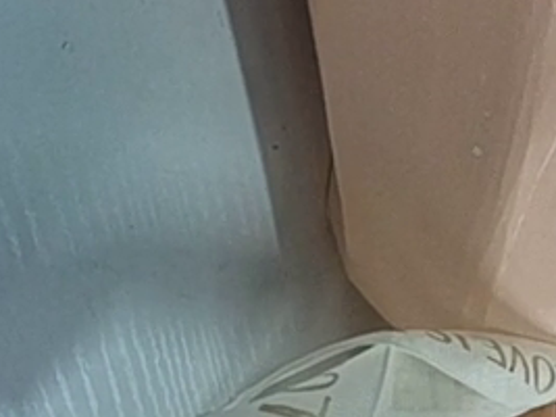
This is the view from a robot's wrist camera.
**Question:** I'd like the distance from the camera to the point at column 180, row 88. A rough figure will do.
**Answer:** About 15 centimeters

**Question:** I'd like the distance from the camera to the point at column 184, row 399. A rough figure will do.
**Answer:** About 16 centimeters

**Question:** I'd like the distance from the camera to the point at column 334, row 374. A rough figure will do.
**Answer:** About 13 centimeters

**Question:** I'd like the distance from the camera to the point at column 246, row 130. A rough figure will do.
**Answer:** About 17 centimeters

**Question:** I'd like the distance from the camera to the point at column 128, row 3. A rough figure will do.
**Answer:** About 14 centimeters

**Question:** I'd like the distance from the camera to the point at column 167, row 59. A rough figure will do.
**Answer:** About 15 centimeters

